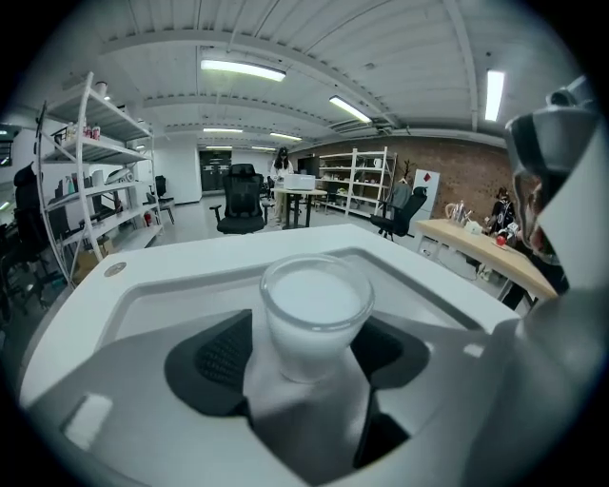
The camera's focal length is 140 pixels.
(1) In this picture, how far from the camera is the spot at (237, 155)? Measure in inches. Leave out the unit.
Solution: 161.8
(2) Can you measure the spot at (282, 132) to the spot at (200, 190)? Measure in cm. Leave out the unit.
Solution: 317.0
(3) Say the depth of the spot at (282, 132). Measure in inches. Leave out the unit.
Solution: 143.7
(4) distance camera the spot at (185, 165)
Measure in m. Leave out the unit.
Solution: 3.159
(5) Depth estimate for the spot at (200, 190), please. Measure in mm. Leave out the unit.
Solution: 3939
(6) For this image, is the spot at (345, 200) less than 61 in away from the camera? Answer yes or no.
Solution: no
